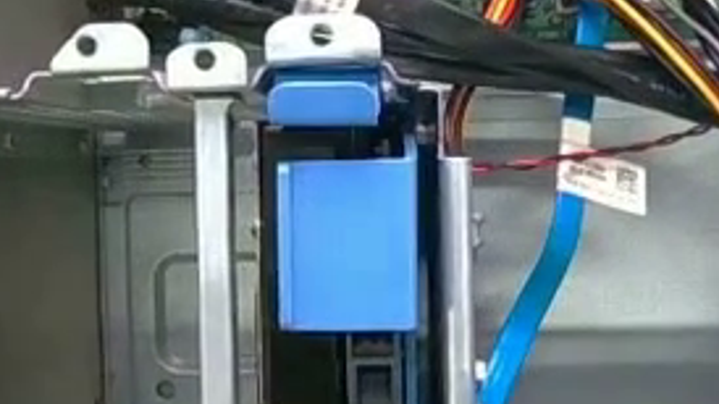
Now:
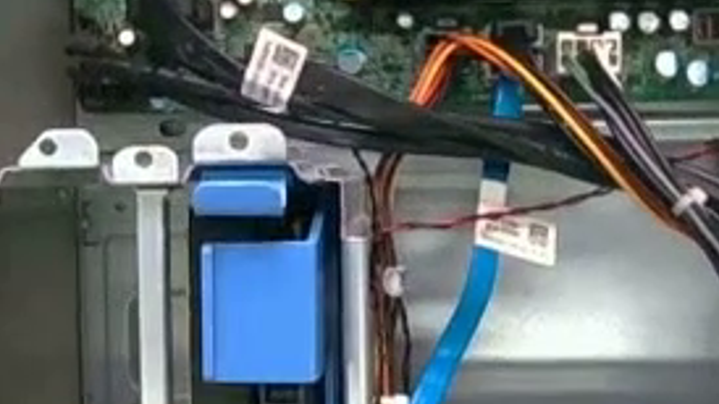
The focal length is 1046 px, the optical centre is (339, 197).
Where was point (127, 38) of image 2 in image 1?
out of view
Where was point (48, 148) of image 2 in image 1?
[87, 46]
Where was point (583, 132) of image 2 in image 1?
[683, 59]
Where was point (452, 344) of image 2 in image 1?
[532, 304]
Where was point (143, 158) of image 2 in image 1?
[203, 58]
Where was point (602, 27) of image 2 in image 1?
out of view
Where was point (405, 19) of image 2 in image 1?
out of view
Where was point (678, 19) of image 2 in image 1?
out of view
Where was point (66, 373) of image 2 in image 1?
[87, 346]
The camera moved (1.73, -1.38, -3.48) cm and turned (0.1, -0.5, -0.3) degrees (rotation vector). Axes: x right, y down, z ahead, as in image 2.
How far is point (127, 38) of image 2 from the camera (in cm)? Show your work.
Match in image 1: out of view, so can't triangulate
Depth ≈ 32.5 cm
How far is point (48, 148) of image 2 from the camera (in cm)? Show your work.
Match in image 1: (87, 46)
Lens distortion: small
Corrected for the turn = (87, 46) rotated by (-0.1, 0.5, 0.3) degrees = (97, 47)
Disparity in y = 47 - 148 = -101 px
Pixels from centre = 47 - 197 = -150 px
Depth = (focal length · move down - pixels from centre · move ahead) / disparity = (1046 · (-1.38) - (-150) · (-3.48)) / (-101) = (-1443.48 - 522) / (-101) = -1965.48 / (-101) = 19.5 cm
